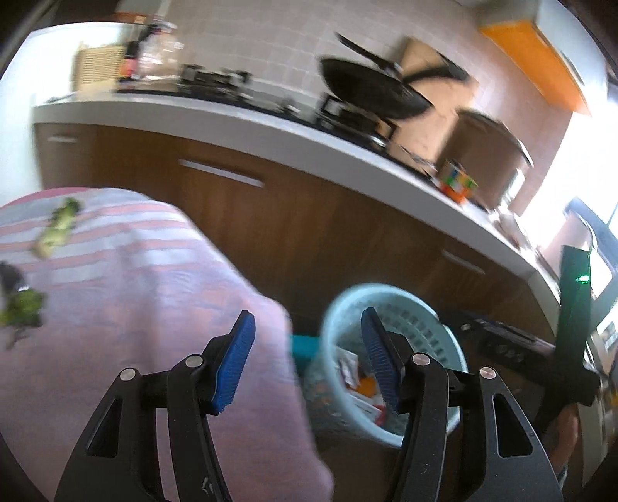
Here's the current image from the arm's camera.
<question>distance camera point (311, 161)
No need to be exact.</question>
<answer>About 32 cm from the camera.</answer>
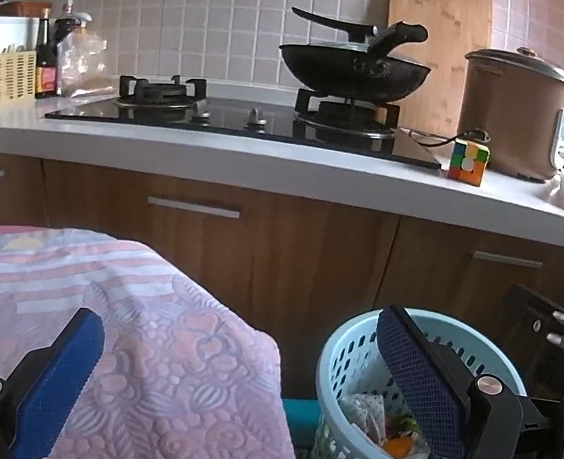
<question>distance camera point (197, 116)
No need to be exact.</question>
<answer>About 59 cm from the camera.</answer>
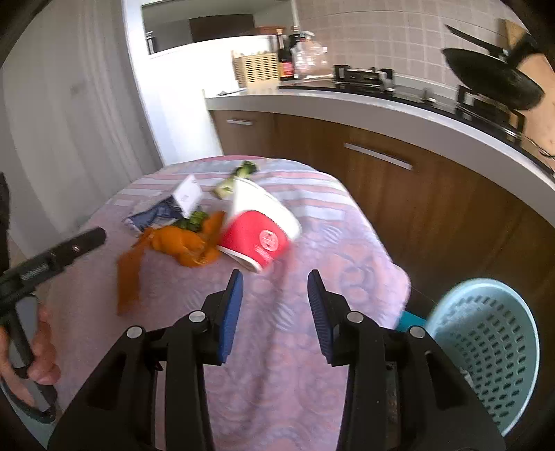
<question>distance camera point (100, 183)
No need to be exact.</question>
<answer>About 83 cm from the camera.</answer>
